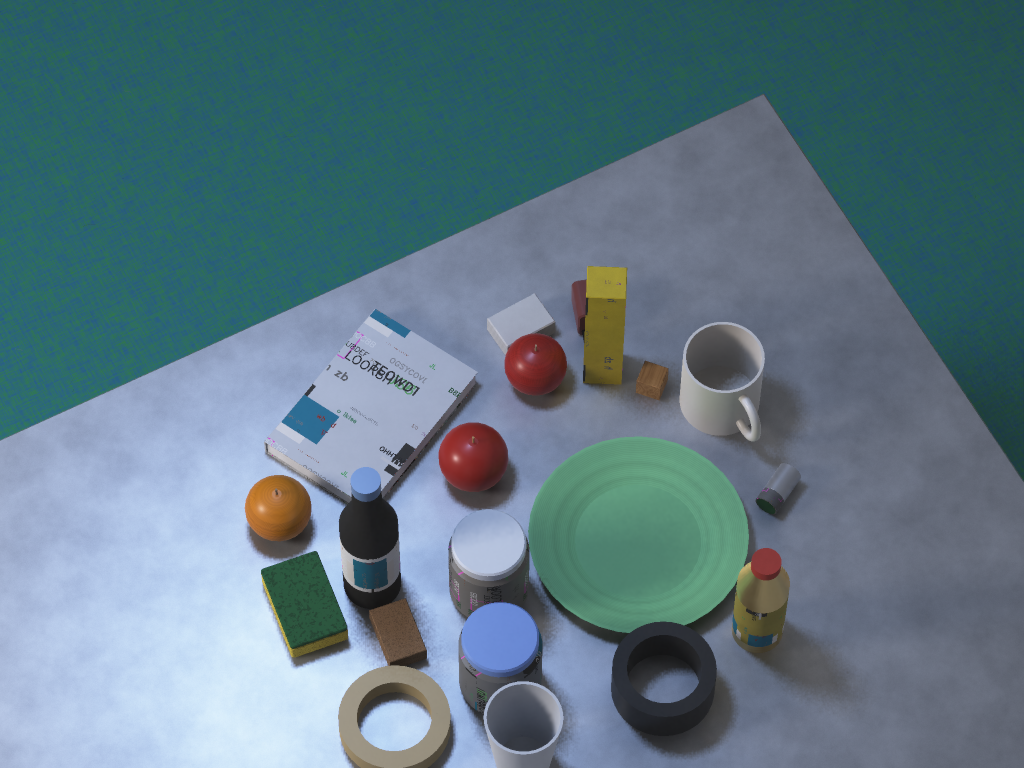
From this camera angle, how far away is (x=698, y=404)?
13.467ft

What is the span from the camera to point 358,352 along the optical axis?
13.674 ft

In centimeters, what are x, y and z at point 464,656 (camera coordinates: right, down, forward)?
(-4.8, 27.3, 392.1)

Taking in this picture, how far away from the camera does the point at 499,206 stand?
17.012 ft

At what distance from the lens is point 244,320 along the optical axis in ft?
16.733

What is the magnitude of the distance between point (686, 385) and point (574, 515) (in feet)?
0.590

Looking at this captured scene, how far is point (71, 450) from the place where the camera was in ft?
13.572

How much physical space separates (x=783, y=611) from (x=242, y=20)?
5.488 feet

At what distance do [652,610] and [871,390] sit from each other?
1.171 ft

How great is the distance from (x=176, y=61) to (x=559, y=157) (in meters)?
0.540

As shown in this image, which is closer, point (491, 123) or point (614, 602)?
point (614, 602)

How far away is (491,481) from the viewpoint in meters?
4.077

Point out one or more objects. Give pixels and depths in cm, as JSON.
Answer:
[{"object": "bottle", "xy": [760, 602], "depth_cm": 392.5}]

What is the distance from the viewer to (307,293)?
5.120 meters

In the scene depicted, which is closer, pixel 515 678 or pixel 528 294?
pixel 515 678

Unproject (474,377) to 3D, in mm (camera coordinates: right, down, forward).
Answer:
(-40, -7, 4162)

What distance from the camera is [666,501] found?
410.5 cm
